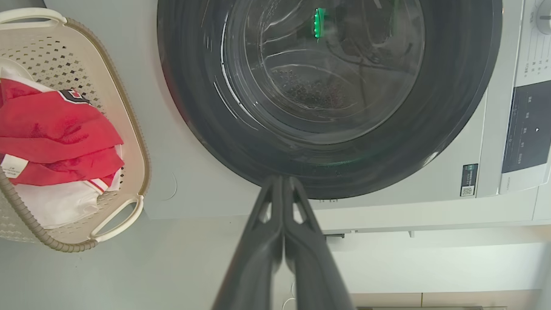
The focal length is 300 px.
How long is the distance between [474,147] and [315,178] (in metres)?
0.238

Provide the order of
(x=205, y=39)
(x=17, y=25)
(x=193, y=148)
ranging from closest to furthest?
(x=17, y=25)
(x=205, y=39)
(x=193, y=148)

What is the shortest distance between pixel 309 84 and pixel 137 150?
0.982 feet

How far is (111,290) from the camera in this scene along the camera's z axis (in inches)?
22.37

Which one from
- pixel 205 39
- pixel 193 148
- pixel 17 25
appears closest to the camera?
pixel 17 25

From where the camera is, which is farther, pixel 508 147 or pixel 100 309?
pixel 100 309

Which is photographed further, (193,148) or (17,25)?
(193,148)

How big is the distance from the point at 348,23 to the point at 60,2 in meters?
0.446

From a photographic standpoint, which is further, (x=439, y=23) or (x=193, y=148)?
(x=193, y=148)

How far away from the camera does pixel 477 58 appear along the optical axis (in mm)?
349

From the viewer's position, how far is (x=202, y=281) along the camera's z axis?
2.988ft

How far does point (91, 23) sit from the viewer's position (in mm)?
446

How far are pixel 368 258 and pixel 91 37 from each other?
10.715ft

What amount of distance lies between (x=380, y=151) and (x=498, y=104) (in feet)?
0.542

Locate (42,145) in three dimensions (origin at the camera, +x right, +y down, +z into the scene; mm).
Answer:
(-287, -11, 359)

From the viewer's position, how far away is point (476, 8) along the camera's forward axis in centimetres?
32.5

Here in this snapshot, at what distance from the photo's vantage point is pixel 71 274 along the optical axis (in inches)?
19.28

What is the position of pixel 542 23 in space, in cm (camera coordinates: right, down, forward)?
(31.5, -15.5, 32.5)

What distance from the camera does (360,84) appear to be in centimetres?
44.2

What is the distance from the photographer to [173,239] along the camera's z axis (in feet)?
2.559

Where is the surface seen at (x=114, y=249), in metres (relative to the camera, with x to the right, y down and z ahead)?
(-0.311, 0.182, 0.583)

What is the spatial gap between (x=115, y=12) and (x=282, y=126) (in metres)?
0.313

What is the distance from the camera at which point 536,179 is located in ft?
1.425
